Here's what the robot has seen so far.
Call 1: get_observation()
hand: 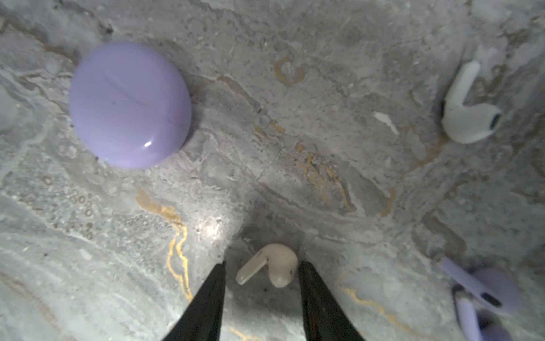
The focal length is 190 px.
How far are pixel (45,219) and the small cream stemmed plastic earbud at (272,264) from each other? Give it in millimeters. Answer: About 125 mm.
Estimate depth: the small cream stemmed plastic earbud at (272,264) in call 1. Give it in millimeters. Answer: About 92 mm.
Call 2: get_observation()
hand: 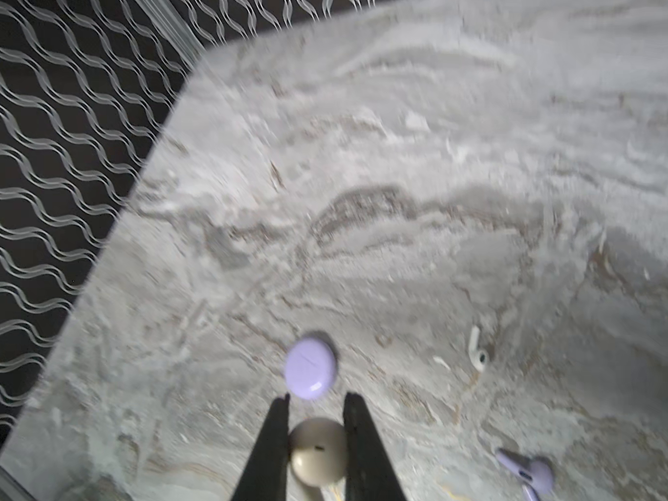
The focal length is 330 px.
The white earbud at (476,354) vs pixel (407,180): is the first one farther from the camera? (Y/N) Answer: N.
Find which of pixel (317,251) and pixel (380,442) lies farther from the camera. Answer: Pixel (317,251).
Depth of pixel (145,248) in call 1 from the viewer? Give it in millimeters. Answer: About 102 mm.
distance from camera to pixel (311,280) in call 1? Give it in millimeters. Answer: About 80 mm.
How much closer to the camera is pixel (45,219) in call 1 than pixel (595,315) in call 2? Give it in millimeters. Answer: 155 mm.
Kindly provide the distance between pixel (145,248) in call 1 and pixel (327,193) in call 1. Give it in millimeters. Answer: About 99 mm.
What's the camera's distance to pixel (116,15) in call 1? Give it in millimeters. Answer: About 92 mm.
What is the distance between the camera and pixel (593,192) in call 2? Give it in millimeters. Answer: About 288 mm.
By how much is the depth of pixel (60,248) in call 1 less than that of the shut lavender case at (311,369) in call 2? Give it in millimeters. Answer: 194 mm.
